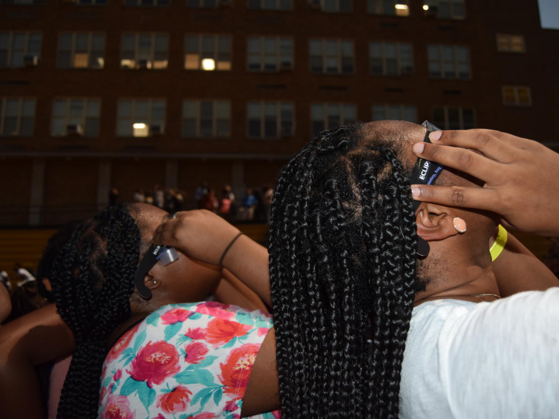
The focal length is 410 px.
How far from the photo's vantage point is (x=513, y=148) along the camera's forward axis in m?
0.93

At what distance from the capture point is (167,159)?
823 inches

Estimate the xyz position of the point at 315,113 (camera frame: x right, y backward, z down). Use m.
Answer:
(1.90, -21.62, -5.07)

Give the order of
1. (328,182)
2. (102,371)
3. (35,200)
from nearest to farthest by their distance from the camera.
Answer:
(328,182) < (102,371) < (35,200)

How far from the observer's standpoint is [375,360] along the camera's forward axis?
3.36 ft

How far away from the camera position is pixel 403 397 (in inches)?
38.1

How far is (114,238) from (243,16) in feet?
73.7

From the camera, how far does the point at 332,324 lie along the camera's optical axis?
1099 mm

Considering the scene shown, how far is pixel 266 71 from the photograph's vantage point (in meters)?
21.6

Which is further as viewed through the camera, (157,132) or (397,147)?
(157,132)

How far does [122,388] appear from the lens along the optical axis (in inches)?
54.8

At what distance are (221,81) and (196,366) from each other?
71.1ft

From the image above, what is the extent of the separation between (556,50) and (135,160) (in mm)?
25862

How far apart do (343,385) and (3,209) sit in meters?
23.9

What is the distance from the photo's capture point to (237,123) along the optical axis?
2132cm

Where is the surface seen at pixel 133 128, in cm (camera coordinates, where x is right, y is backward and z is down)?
(-747, -2095, -417)

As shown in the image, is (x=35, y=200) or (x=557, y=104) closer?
(x=35, y=200)

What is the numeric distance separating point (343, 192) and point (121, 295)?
121 centimetres

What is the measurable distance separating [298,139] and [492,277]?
20.6 meters

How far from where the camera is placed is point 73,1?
21450 millimetres

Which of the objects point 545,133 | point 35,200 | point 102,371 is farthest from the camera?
point 545,133

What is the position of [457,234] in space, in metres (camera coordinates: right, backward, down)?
(0.49, -1.12, 0.07)
